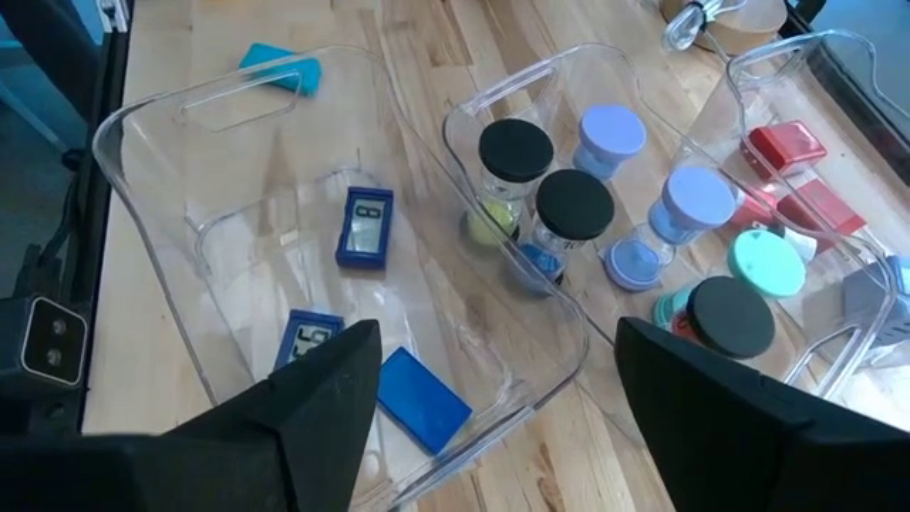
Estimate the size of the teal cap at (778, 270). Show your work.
Real span ≈ 4.5 cm
Edge pixels: (734, 241), (803, 286)
Span in the image = √((803 - 734)² + (286 - 241)²) = 82 px
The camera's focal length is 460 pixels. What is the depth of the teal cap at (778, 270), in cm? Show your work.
Distance from the camera = focal length · real span / span in the image = 460 · 4.5 / 82 = 25.2 cm
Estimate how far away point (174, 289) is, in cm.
31.5
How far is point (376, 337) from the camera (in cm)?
9.7
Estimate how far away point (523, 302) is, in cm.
34.6
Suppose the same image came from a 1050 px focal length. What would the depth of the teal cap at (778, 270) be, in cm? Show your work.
Distance from the camera = focal length · real span / span in the image = 1050 · 4.5 / 82 = 57.6 cm
